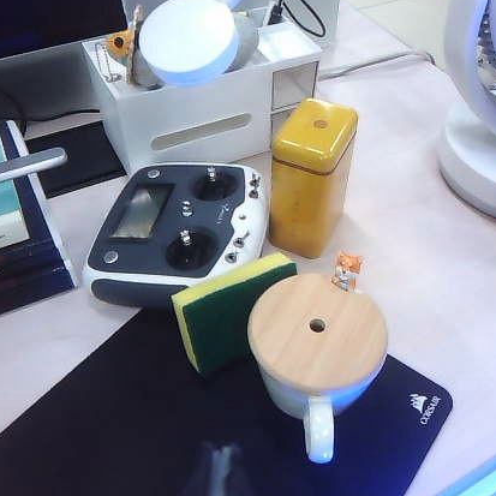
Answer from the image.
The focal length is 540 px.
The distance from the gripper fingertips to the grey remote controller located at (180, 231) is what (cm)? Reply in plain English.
The Euclidean distance from the gripper fingertips to the grey remote controller located at (180, 231) is 42.1 centimeters.
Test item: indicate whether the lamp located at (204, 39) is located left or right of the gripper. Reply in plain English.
With respect to the fingers, the lamp located at (204, 39) is located on the left.
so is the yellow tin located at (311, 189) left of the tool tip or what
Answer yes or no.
No.
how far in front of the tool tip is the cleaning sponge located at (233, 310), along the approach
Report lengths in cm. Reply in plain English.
The fingertips would draw level with the cleaning sponge located at (233, 310) after a forward move of 29.5 centimeters.
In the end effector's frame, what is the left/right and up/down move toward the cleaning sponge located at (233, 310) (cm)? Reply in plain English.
The alignment correction needed for the cleaning sponge located at (233, 310) in the gripper's frame is 2.6 centimeters left and 18.8 centimeters down.
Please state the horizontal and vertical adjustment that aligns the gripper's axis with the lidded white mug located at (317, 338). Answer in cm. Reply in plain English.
In the tool frame, pointing the fingers straight at the lidded white mug located at (317, 338) calls for a shift of 3.9 centimeters right and 17.8 centimeters down.
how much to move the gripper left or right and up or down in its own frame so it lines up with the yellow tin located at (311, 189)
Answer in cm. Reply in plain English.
The sideways and vertical offset from the gripper's axis to the yellow tin located at (311, 189) is 4.0 centimeters right and 12.1 centimeters down.
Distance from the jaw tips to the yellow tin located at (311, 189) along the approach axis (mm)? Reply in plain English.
Moving straight along its axis, the tool tip reaches the level of the yellow tin located at (311, 189) after 390 millimeters.
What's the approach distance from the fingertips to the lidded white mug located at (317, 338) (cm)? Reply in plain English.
Depth-wise, along the approach, the lidded white mug located at (317, 338) lies in front of the fingers by 24.9 centimeters.
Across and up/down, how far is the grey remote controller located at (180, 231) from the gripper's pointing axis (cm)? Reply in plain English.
To center the grey remote controller located at (180, 231) on the tool axis, the gripper moves 8.1 centimeters left and 16.1 centimeters down.
